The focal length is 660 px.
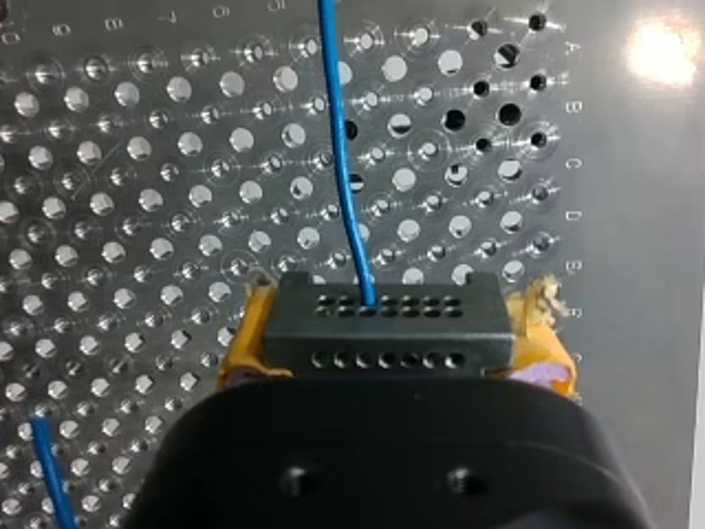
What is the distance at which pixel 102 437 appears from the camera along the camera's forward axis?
12.09 inches

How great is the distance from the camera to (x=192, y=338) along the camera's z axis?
28.6 centimetres

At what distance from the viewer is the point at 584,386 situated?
27.4 cm

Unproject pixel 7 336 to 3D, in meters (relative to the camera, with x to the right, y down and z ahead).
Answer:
(-0.149, 0.031, 0.295)

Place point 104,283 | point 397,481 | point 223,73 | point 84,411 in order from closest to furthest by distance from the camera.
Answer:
1. point 397,481
2. point 223,73
3. point 104,283
4. point 84,411

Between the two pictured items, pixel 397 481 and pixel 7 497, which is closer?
pixel 397 481

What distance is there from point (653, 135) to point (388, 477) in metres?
0.21

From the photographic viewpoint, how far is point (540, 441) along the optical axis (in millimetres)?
76

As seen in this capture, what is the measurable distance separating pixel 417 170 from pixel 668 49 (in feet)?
0.32

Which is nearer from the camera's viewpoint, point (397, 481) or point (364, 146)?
point (397, 481)

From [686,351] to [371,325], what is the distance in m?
0.20

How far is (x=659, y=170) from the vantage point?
9.56 inches

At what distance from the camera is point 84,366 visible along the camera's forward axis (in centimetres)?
29.6

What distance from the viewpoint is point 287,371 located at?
121mm

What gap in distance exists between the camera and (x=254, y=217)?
26.6cm

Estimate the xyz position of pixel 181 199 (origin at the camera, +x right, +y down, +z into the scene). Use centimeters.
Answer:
(-6.8, -2.6, 26.7)

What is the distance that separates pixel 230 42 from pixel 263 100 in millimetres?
23

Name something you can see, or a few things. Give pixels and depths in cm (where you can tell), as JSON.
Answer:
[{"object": "blue cable", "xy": [342, 166]}, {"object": "connector", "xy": [382, 316], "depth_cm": 12.2}]
